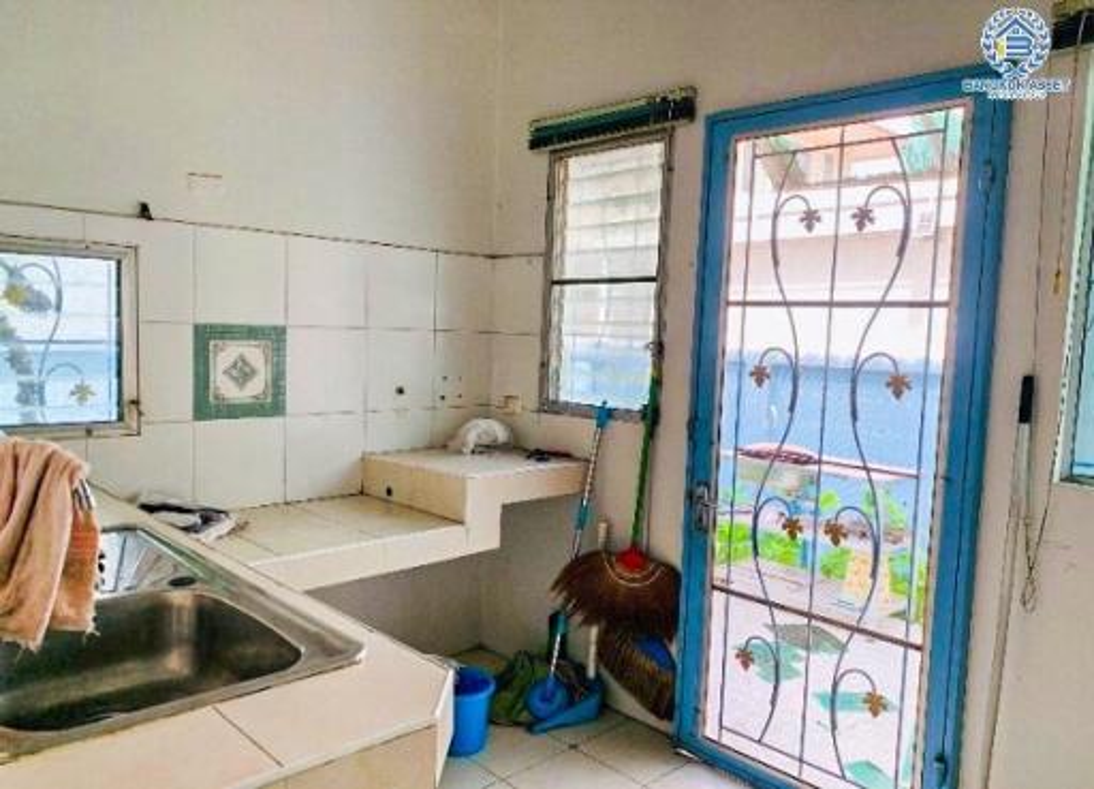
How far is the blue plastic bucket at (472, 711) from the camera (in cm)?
250.4
